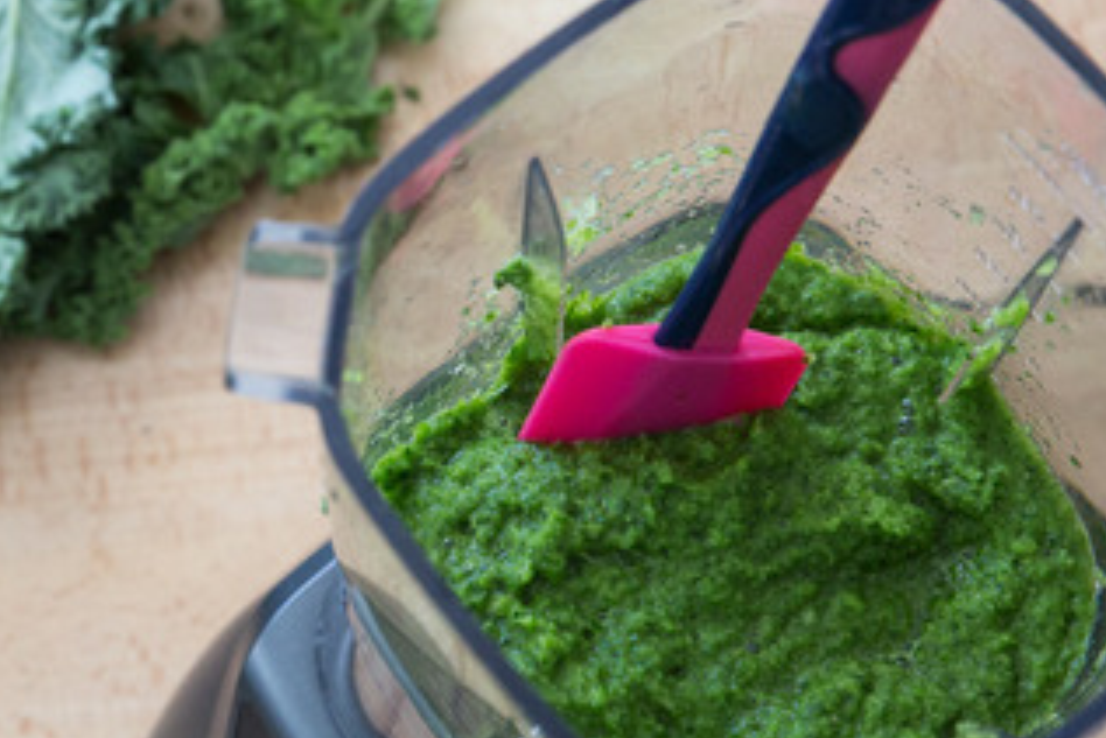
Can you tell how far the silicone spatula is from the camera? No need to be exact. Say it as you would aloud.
Five hundred seventy-nine millimetres
